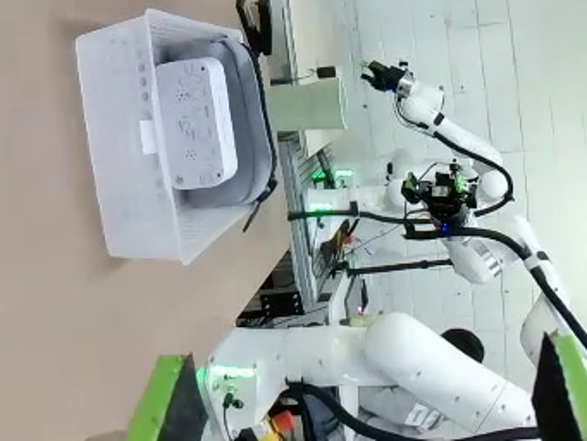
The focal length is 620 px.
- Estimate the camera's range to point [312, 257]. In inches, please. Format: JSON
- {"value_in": 96.6}
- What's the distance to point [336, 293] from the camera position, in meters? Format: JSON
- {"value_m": 2.729}
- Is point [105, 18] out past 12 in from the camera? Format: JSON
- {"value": true}
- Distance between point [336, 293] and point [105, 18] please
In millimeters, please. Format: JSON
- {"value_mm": 2260}
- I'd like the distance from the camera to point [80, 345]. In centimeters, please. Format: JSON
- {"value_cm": 48.2}
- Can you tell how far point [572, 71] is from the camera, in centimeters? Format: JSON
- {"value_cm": 365.0}
